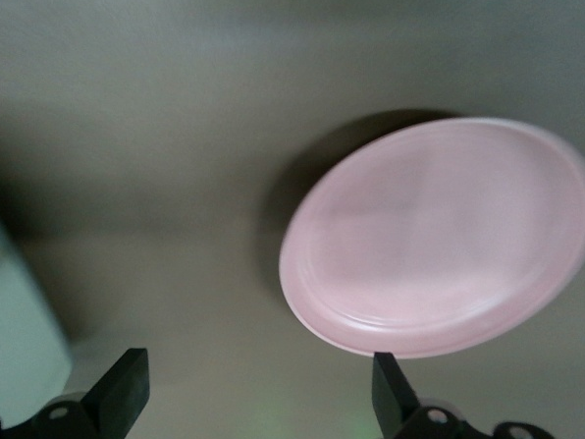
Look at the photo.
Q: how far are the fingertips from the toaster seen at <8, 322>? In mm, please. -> 174 millimeters
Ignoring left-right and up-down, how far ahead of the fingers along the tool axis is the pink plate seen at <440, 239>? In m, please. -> 0.110 meters
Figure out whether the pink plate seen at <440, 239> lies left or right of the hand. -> Right
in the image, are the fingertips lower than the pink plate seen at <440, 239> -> Yes
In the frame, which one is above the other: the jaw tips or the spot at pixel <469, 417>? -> The jaw tips
